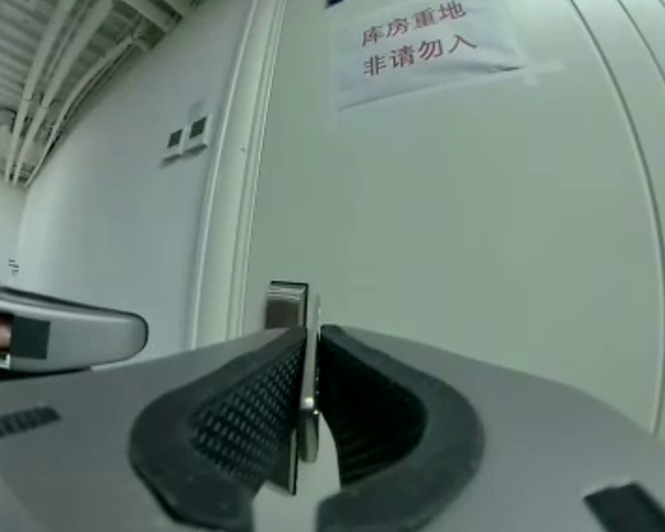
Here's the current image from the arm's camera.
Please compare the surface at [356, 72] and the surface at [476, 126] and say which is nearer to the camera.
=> the surface at [476, 126]
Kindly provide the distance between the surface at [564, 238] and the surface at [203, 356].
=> 13.5 in
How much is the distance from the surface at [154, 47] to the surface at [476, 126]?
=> 59.6 in
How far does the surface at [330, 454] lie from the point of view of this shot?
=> 15.0 in
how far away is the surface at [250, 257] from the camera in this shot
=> 18.9 in
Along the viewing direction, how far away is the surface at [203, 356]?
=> 3.3 in
